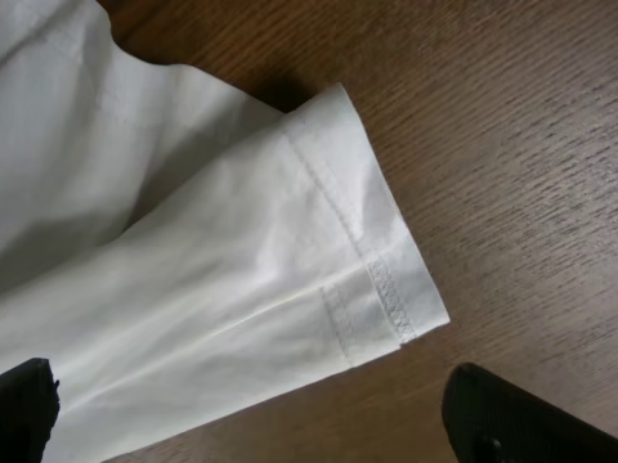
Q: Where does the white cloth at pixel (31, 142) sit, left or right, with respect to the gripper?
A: Left
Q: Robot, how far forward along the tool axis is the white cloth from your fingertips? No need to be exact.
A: 85 mm
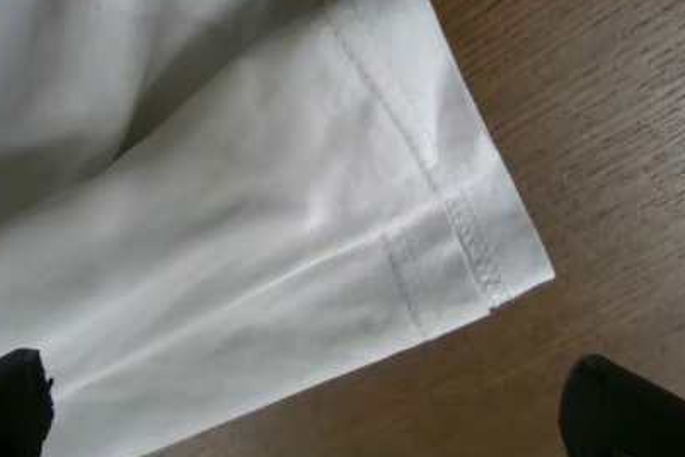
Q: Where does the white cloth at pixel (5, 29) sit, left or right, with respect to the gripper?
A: Left
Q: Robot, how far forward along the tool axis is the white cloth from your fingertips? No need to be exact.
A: 83 mm
